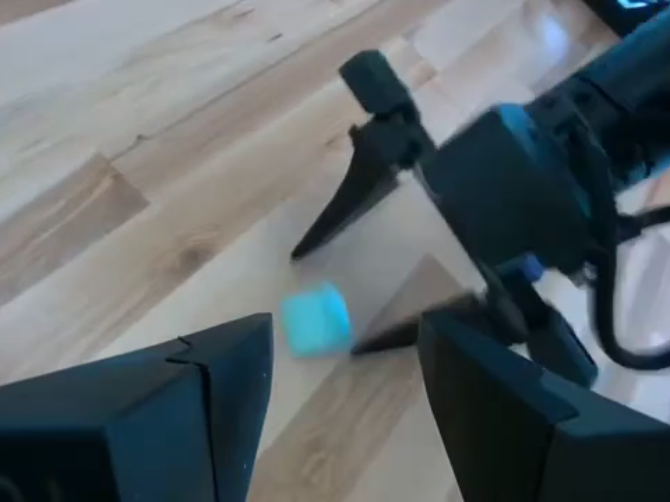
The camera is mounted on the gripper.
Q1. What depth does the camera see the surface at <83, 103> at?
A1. About 0.241 m.

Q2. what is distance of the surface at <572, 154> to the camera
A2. Roughly 0.189 m.

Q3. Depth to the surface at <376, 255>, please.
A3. The camera is 0.288 m from the surface at <376, 255>.

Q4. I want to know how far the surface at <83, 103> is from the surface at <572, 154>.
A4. It comes to 0.245 m.

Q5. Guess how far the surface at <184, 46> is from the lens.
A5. Looks like 0.285 m.

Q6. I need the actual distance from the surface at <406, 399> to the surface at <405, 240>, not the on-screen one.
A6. Around 0.101 m, point to point.

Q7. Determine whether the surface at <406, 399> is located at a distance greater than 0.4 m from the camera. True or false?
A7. False.

